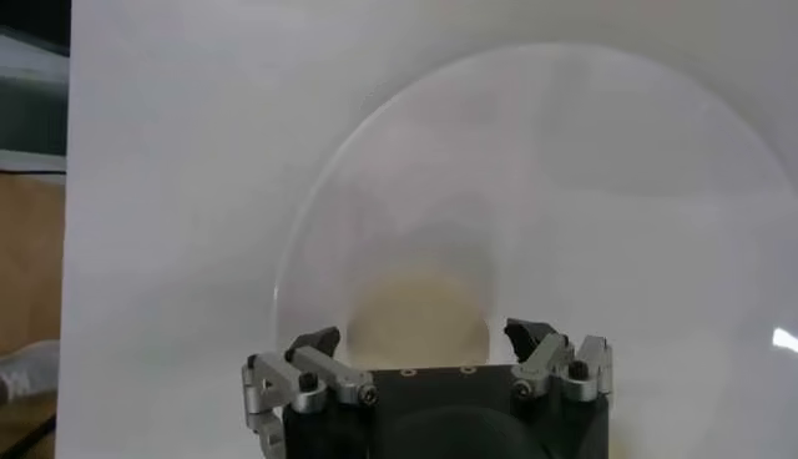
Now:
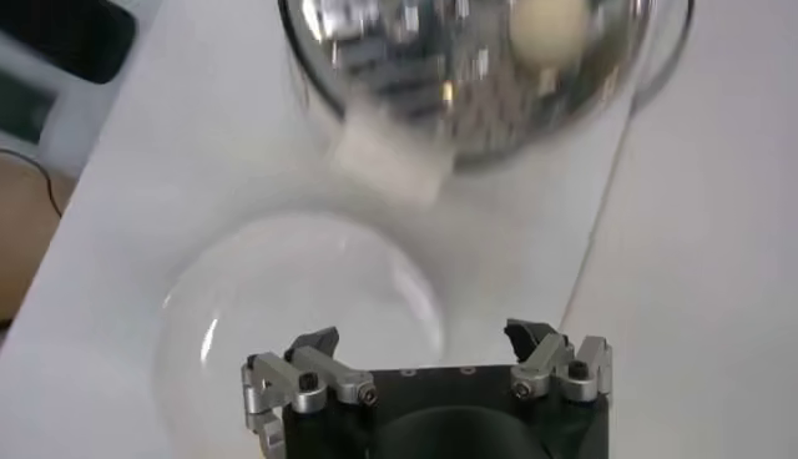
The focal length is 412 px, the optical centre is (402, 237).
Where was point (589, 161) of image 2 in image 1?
out of view
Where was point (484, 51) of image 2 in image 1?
out of view
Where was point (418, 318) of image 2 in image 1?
[745, 210]
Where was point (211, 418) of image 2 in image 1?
out of view
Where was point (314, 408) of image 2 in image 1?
on the gripper
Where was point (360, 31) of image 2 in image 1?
out of view
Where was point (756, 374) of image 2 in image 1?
out of view
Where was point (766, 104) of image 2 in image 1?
out of view
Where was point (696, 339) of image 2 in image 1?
out of view
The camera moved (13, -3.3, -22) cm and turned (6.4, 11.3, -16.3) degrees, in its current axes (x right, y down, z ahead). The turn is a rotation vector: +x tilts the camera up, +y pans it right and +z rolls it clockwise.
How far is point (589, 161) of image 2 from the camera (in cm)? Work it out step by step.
In image 1: out of view, so can't triangulate
Depth by eye ≈ 58.3 cm
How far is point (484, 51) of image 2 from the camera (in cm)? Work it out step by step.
In image 1: out of view, so can't triangulate
Depth by eye ≈ 36.4 cm
